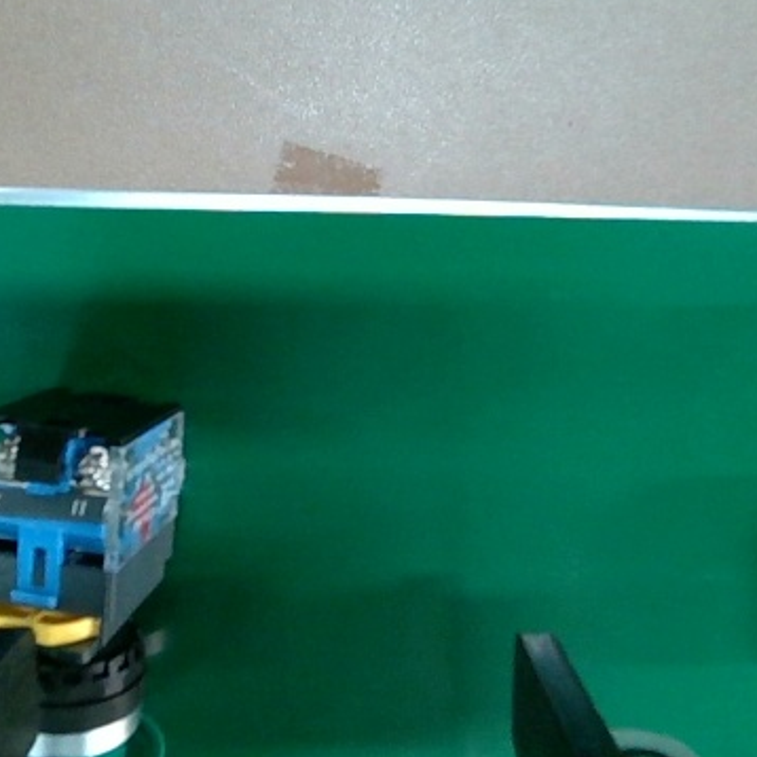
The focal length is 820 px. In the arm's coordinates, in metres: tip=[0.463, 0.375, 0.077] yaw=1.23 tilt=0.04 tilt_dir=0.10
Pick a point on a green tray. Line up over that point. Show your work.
Green tray: pixel (472, 432)
Spot straight below the gripper: (283, 620)
Offset right in the picture ≈ 0.040 m
Offset up in the picture ≈ 0.042 m
Picture right, in the arm's axes = (cos(yaw), sin(yaw)) = (cos(1.23), sin(1.23)) = (0.334, 0.942)
Picture up, in the arm's axes = (-sin(yaw), cos(yaw)) = (-0.942, 0.334)
Move = offset right × picture right + offset up × picture up = 0.040 × (0.334, 0.942) + 0.042 × (-0.942, 0.334) = (-0.026, 0.052) m
New position = tip + move = (0.463, 0.375) + (-0.026, 0.052) = (0.437, 0.427) m
Length of the move = √((-0.026)² + 0.052²) = 0.058 m
Lined up before the move (within 0.02 m)? 0.058 ≥ 0.02, so no
